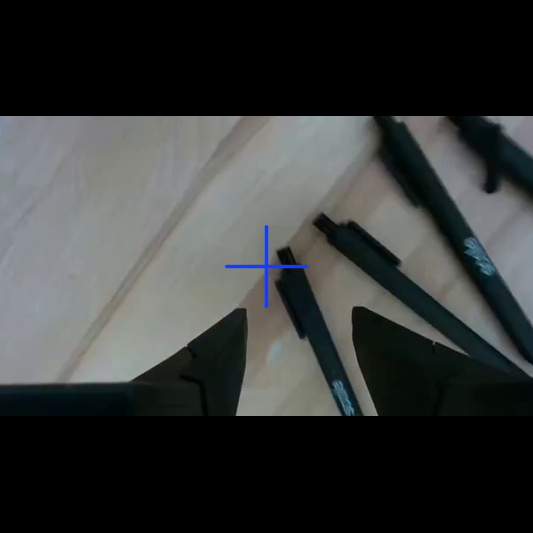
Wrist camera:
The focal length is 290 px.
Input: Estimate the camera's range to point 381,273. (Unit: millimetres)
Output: Around 122 mm
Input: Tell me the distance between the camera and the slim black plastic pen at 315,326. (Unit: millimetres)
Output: Around 125 mm
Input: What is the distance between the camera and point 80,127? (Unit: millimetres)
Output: Around 114 mm
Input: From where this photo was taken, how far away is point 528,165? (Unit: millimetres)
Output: Around 114 mm
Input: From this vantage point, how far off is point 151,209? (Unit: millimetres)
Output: Around 120 mm
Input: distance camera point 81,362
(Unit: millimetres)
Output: Around 133 mm
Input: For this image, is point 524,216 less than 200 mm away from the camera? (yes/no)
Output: Yes
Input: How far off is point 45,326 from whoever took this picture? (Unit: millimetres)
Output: Around 129 mm
